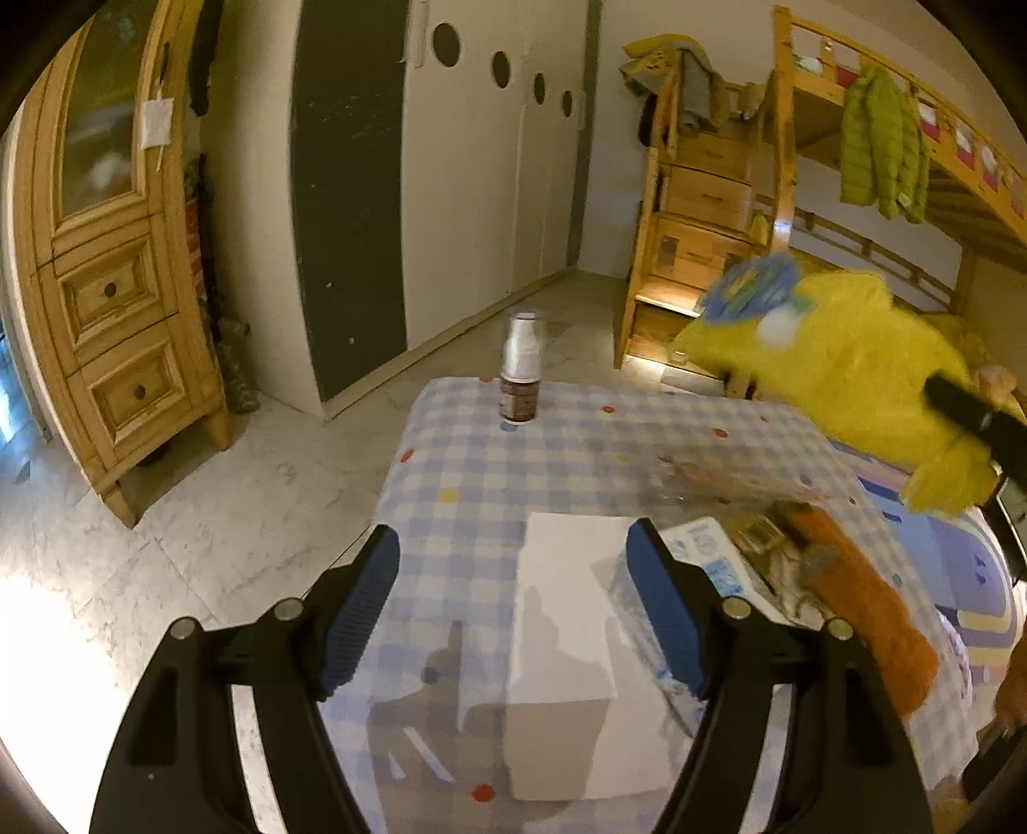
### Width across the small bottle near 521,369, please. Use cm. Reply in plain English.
The small bottle near 521,369 is roughly 3 cm across.

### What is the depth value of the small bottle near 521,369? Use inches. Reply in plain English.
From where the picture was taken, the small bottle near 521,369 is about 12 in away.

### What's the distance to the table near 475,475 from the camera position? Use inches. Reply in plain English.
Relative to the camera, the table near 475,475 sits at a depth of 11 in.

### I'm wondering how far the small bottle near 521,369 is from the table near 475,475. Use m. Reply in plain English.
As the crow flies, the table near 475,475 to the small bottle near 521,369 is 0.09 m.

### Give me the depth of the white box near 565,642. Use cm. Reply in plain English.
From the viewpoint of this photo, the white box near 565,642 is 18 cm away.

